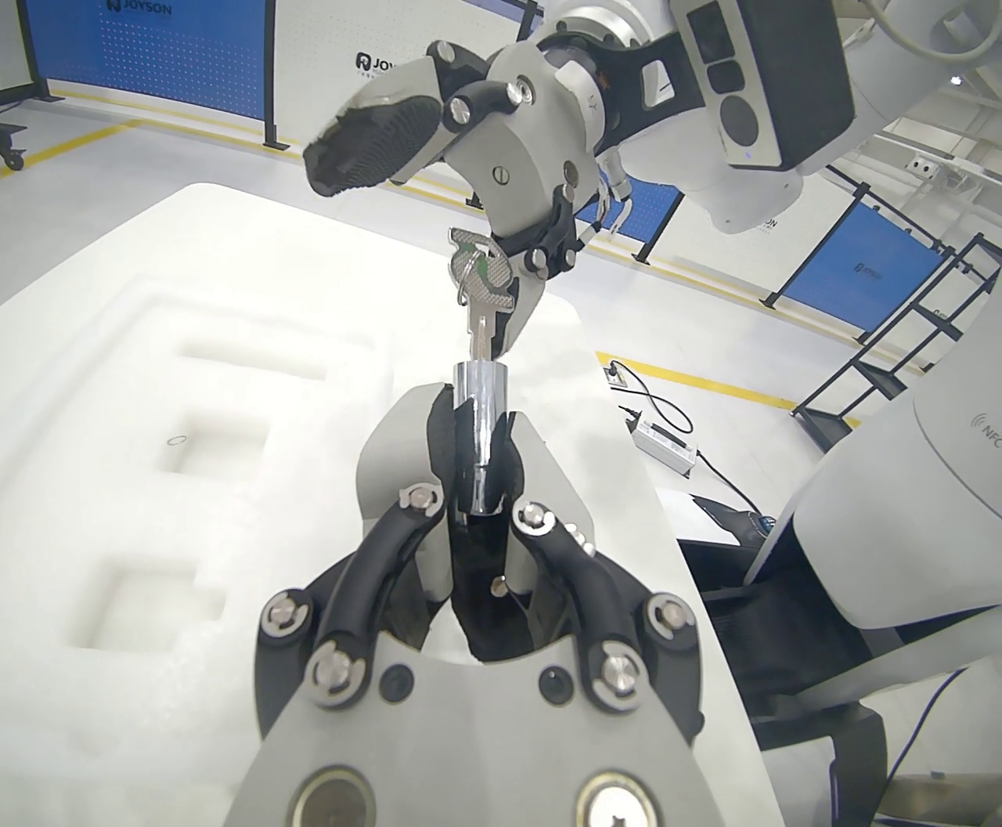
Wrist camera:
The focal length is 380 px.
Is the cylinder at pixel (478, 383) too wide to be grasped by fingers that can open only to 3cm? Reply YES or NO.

NO.

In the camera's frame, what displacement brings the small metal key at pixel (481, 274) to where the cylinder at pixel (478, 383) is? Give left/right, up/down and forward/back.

Left by 0.1cm, down by 3.9cm, back by 0.6cm.

